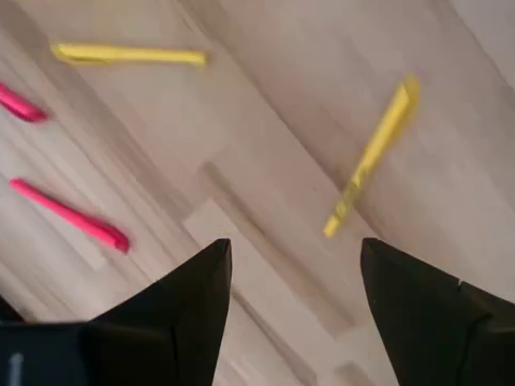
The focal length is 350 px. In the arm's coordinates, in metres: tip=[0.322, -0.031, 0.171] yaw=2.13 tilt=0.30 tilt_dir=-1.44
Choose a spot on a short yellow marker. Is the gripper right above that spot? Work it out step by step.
Short yellow marker: at (372, 156)
Spot straight below the gripper: (341, 170)
Offset right in the image ≈ 0.022 m
Offset up in the image ≈ 0.013 m
Image right, in the arm's axes = (cos(yaw), sin(yaw)) = (cos(2.13), sin(2.13)) = (-0.531, 0.848)
Image up, in the arm's axes = (-sin(yaw), cos(yaw)) = (-0.848, -0.531)
Move = offset right · image right + offset up · image up = 0.022 · (-0.531, 0.848) + 0.013 · (-0.848, -0.531) = (-0.023, 0.012) m
New position = tip + move = (0.322, -0.031) + (-0.023, 0.012) = (0.299, -0.019) m
Distance to move = √((-0.023)² + 0.012²) = 0.026 m
Lined up (within 0.02 m)? 0.026 ≥ 0.02, so no
